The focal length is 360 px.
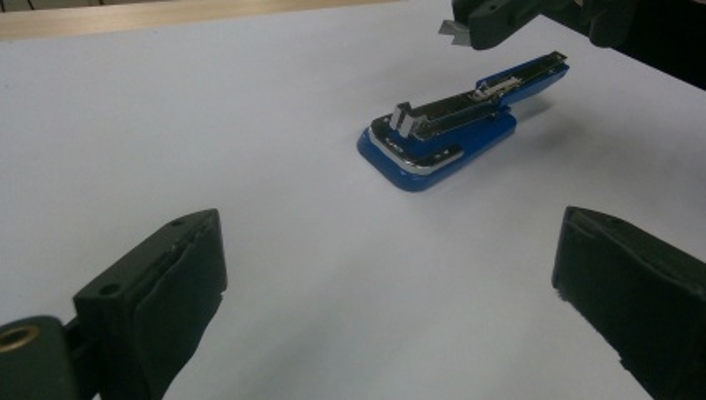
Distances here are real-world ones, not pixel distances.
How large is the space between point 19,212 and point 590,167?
358mm

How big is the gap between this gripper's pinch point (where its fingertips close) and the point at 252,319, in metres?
0.078

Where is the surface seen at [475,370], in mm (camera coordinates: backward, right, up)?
(-154, 52, -73)

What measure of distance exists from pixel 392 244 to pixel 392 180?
0.153ft

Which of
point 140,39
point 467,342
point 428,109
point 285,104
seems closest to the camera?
point 467,342

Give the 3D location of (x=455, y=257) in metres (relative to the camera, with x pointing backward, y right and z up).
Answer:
(-0.195, 0.055, -0.031)

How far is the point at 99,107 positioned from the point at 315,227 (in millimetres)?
159

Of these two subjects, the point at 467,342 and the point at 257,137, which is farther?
the point at 257,137

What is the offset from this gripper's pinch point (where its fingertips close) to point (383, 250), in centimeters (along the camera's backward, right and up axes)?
(-7.6, 0.6, -1.9)

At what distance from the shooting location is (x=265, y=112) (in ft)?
0.824

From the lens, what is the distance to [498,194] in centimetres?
23.7

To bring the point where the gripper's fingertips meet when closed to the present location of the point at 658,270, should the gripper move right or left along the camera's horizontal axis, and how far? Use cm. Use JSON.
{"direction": "right", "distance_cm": 4.2}

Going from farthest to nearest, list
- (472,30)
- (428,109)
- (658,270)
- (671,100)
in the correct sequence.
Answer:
(671,100) → (428,109) → (472,30) → (658,270)

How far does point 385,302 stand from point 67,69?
25.9 cm

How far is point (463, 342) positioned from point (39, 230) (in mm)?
197

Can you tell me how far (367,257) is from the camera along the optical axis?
0.184 metres

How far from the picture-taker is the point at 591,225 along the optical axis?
7.5cm

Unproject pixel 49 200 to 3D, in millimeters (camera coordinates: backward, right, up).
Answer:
(-172, -146, 0)

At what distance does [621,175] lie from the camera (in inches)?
11.02

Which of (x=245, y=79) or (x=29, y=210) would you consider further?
(x=245, y=79)

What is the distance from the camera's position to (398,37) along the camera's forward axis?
37.8 cm

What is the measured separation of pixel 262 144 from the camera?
0.750 feet

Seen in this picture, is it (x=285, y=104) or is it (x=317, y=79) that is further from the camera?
(x=317, y=79)

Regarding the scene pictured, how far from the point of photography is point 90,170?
18.9cm

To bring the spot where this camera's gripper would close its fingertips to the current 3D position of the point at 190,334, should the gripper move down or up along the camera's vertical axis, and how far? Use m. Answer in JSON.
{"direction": "down", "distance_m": 0.021}

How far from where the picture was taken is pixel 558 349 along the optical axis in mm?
168

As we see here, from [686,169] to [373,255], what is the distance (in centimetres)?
30.4
